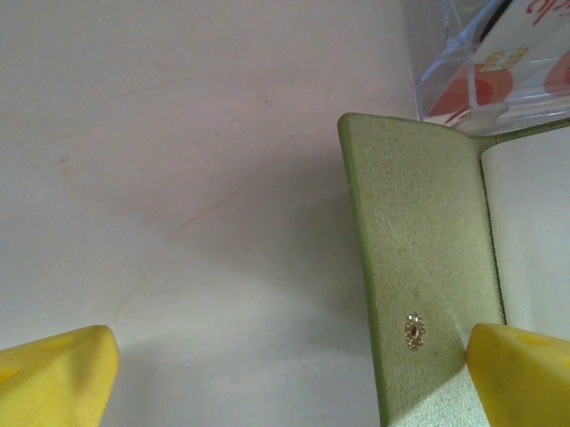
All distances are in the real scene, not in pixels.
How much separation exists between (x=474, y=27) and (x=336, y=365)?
0.391 feet

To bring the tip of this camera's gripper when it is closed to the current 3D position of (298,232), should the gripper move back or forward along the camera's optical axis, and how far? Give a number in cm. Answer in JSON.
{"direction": "forward", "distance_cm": 3.3}

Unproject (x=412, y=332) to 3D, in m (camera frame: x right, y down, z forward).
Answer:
(0.029, 0.027, 0.080)

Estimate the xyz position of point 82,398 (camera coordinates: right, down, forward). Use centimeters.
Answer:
(-4.7, 4.3, 8.1)

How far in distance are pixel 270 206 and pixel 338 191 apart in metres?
0.03

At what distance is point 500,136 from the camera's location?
5.16 inches

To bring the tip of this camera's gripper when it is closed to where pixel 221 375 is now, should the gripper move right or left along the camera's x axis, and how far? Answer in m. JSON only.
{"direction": "left", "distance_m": 0.025}

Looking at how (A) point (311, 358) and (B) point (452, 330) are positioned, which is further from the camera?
(A) point (311, 358)

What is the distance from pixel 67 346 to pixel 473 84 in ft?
0.44

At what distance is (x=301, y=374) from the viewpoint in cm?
13.1

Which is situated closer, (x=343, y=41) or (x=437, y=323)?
(x=437, y=323)

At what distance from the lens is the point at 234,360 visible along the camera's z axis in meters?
0.13

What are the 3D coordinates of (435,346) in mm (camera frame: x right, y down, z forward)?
(37, 33, 85)

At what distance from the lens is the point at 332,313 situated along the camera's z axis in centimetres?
13.0

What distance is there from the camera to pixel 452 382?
0.289 feet

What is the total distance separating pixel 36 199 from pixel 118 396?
0.245 ft

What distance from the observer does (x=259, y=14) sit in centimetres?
12.0

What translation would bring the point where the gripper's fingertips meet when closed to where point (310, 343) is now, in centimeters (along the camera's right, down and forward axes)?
(0.8, 1.4, 3.7)

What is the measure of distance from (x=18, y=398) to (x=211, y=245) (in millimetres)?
69

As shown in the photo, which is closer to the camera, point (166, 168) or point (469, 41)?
point (469, 41)

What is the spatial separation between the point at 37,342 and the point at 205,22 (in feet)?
0.35

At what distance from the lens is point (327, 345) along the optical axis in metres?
0.13

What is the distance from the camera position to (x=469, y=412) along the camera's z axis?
92 mm

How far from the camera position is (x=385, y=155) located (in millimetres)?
83

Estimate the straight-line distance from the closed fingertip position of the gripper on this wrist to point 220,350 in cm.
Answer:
4.5
